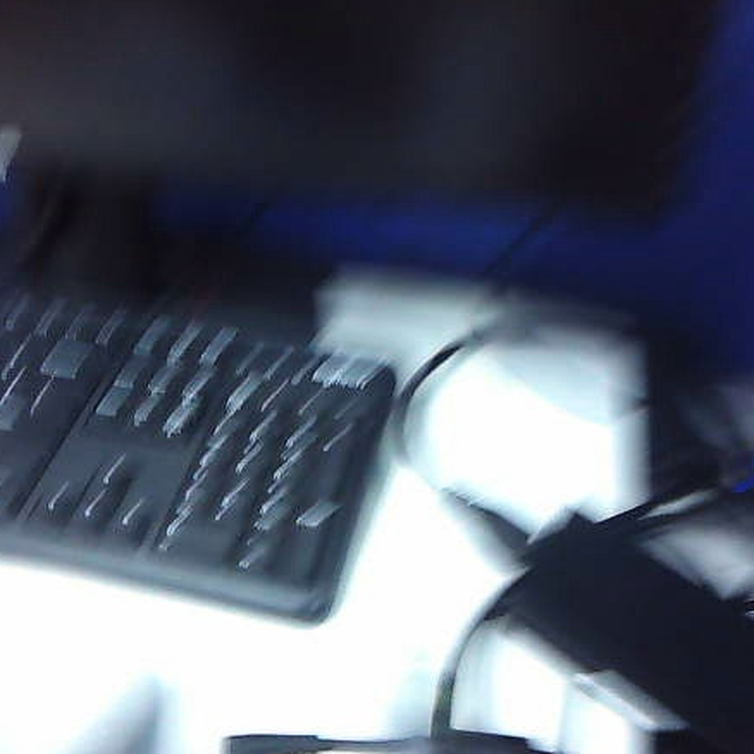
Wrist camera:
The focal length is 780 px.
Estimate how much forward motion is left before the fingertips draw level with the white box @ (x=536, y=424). 29 cm
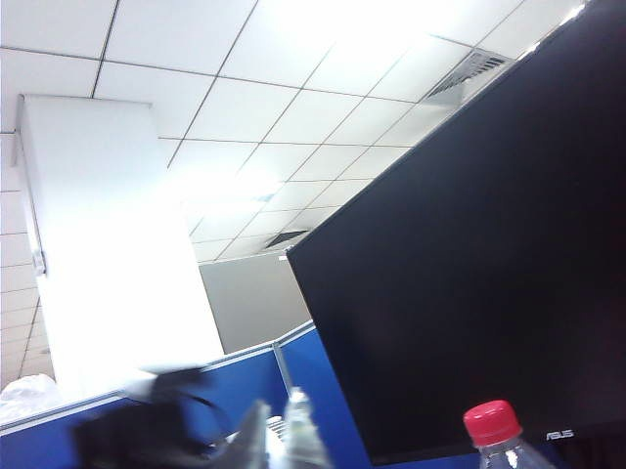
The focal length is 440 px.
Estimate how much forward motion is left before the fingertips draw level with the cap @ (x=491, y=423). 9 cm
